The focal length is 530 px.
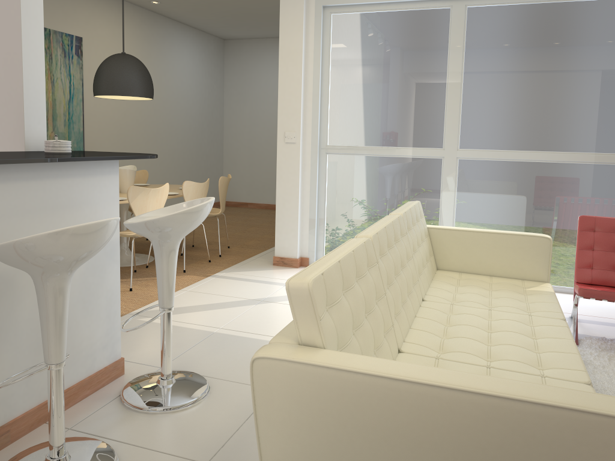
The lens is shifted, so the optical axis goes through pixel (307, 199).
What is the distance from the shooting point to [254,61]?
9.97 meters

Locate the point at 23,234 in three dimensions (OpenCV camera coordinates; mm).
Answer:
(-1208, 150, 2263)

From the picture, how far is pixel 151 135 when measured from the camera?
817 cm

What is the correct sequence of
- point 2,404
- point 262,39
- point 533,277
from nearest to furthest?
1. point 2,404
2. point 533,277
3. point 262,39

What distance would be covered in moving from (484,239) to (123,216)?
3.73 metres

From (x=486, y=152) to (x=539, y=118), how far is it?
21.0 inches

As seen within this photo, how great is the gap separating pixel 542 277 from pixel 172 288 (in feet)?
7.71

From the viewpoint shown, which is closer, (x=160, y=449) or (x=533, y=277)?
(x=160, y=449)

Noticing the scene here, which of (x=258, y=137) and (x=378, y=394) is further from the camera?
(x=258, y=137)

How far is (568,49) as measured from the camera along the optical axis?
4.64 m

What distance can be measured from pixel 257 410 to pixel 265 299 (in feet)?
9.72

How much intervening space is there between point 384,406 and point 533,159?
4.05 meters

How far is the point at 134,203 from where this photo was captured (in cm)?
452

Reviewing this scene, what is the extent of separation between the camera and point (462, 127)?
197 inches

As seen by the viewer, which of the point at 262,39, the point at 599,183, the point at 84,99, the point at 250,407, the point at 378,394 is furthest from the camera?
the point at 262,39

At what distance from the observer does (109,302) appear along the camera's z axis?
9.20 feet

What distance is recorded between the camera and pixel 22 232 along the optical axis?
7.40 feet

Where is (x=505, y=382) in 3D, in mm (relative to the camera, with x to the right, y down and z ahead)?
(478, 442, 1284)

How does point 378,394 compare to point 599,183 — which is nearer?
point 378,394

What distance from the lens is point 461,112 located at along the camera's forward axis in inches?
196

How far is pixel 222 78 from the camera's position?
10.2 meters

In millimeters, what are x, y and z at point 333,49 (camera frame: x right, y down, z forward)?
(262, -1503, 5337)

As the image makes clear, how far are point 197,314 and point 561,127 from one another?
3503 mm
